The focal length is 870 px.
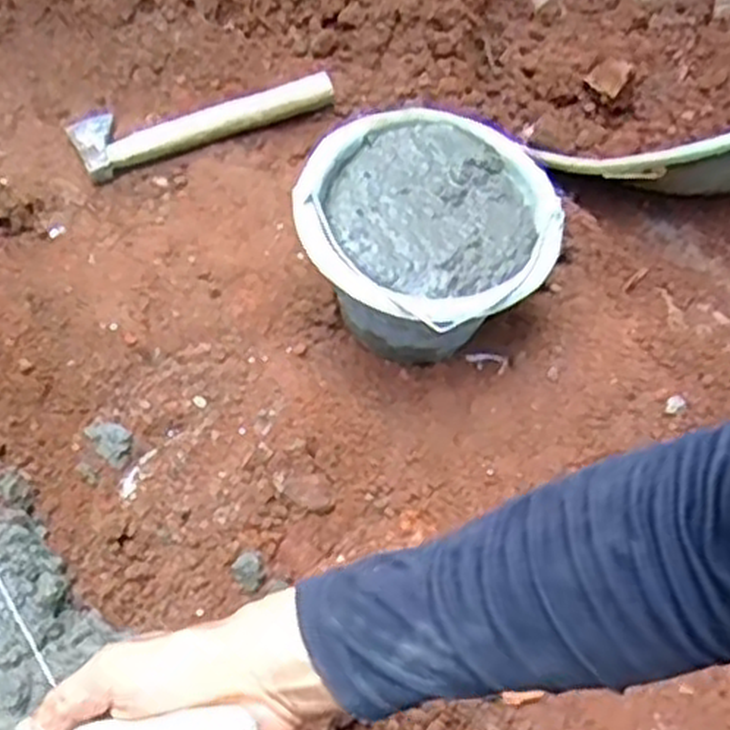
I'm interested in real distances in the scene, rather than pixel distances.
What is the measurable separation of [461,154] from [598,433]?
310mm

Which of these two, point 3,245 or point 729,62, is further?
point 729,62

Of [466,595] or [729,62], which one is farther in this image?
[729,62]

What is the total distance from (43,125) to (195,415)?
47.7 centimetres

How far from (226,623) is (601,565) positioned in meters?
0.185

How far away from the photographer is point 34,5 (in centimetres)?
112.4

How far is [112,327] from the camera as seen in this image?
91.0 centimetres

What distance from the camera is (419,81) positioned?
1119 mm

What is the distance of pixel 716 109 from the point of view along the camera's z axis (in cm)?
112.9

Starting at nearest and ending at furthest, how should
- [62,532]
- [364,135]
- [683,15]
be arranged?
[62,532]
[364,135]
[683,15]

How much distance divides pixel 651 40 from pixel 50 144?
31.75 inches

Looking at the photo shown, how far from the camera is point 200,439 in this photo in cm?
85.2

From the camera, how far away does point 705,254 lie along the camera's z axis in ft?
3.745

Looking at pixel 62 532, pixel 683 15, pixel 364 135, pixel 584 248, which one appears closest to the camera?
pixel 62 532

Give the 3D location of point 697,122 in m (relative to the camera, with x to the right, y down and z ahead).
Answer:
(0.427, -0.311, 1.130)

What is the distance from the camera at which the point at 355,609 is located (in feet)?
1.306

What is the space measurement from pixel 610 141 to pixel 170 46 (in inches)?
22.45

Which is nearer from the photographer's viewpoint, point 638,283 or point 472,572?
point 472,572

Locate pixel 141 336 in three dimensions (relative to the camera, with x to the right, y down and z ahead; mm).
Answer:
(-232, -29, 912)

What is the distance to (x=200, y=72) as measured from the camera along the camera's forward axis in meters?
1.092

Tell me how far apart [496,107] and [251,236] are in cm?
39.9

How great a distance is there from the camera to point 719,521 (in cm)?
33.8

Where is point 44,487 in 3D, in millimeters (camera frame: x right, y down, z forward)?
(-302, 116, 819)
